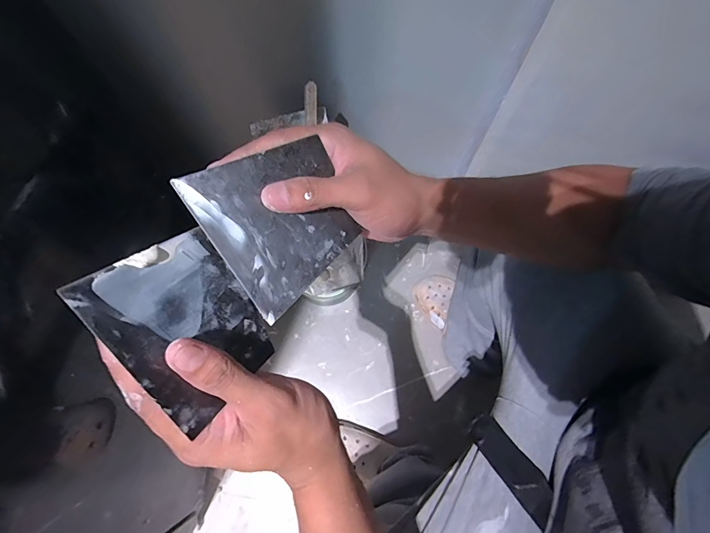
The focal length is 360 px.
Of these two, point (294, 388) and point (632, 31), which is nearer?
point (294, 388)

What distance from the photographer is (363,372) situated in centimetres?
82.3

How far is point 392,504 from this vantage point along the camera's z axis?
50.6cm

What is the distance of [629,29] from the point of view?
0.36 m

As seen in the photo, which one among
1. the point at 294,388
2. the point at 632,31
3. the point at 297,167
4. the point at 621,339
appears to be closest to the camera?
the point at 294,388

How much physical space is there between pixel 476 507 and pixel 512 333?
0.585ft

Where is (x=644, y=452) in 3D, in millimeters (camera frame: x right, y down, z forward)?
(217, 139, 273)

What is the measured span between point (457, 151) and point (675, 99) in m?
0.27

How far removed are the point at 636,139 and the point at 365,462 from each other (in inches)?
26.74

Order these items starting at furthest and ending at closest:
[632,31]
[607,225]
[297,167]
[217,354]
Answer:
[632,31]
[607,225]
[297,167]
[217,354]

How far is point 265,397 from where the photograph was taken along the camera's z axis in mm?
203

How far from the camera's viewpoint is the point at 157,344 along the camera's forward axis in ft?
0.62

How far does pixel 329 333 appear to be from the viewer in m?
0.85

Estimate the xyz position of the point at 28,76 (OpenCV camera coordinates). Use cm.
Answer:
(-39.1, -22.7, 43.5)

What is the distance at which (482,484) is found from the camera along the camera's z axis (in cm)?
34.8

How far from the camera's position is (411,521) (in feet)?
1.15

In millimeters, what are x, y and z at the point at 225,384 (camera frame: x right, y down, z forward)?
(-71, 64, 198)

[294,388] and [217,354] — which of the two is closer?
[217,354]

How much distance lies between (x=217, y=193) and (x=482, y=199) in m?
0.20

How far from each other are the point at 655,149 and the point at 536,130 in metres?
0.16

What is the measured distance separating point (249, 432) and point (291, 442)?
0.089 feet

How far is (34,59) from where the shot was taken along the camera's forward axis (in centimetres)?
43.4

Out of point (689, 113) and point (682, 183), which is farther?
point (689, 113)
